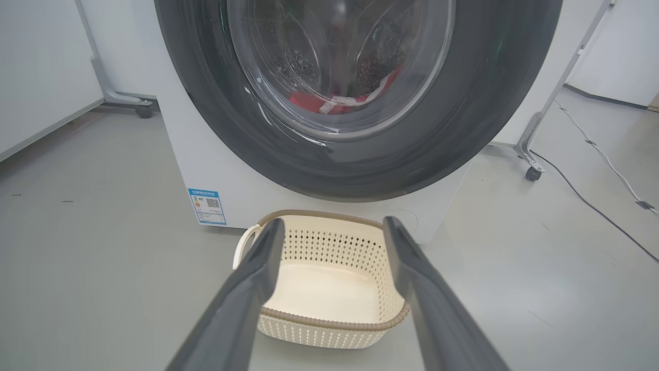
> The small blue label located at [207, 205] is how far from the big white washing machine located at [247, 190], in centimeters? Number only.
11.4
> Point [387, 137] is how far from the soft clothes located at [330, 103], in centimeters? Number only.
13.5
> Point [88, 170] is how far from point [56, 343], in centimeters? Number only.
57.2
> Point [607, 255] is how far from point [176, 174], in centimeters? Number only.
136.0
